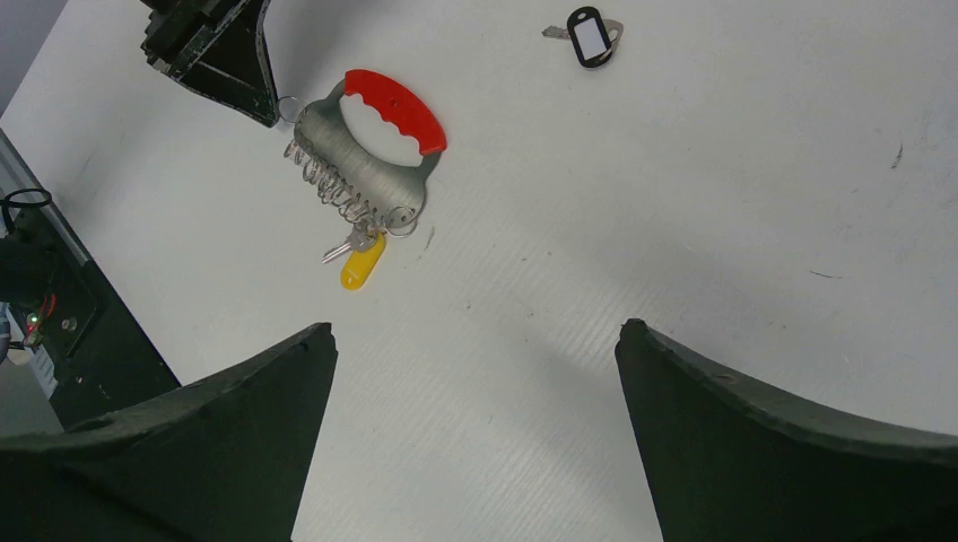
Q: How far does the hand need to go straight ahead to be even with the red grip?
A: approximately 26.1 centimeters
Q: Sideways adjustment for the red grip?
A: left 6.9 centimeters
